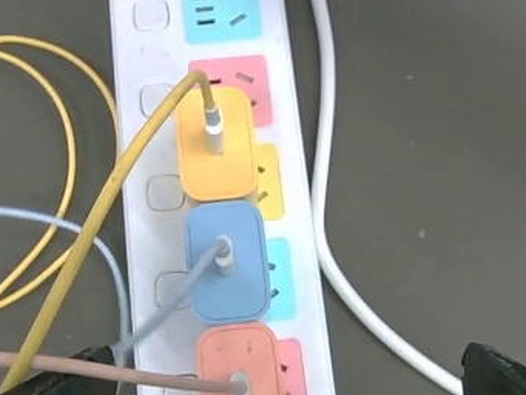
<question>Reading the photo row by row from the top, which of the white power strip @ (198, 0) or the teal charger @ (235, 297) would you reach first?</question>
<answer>the white power strip</answer>
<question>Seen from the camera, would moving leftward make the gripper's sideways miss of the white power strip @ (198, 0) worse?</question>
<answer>no</answer>
